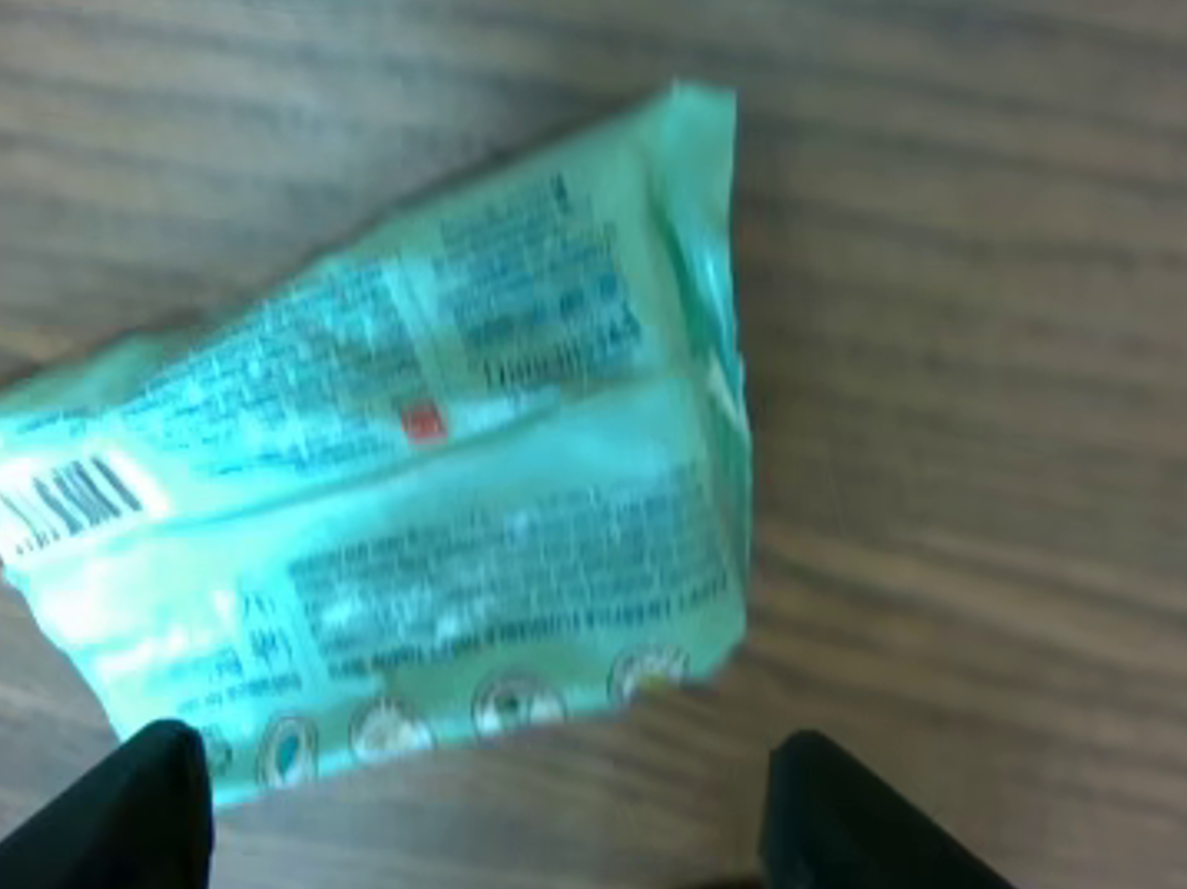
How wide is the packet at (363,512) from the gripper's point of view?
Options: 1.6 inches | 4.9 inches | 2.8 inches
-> 2.8 inches
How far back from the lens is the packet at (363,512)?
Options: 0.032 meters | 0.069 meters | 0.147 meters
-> 0.147 meters
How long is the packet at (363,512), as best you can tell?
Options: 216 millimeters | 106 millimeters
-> 106 millimeters
